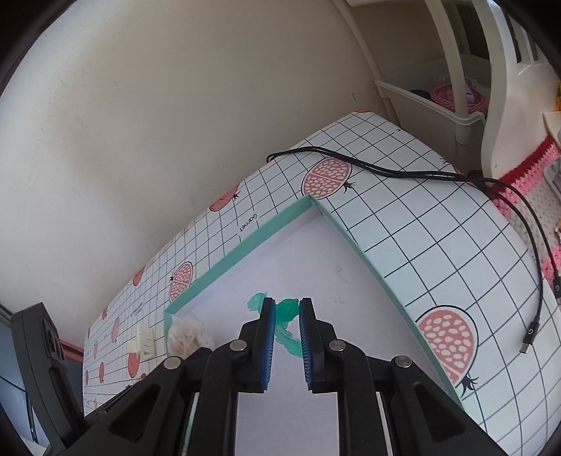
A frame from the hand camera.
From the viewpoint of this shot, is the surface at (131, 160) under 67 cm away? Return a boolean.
true
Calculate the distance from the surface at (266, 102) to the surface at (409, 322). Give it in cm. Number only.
37.4
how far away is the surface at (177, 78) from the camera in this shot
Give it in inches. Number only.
9.2
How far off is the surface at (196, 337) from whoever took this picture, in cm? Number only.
18.3
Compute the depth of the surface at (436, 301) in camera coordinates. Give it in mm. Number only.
127
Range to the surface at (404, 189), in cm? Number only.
18.4
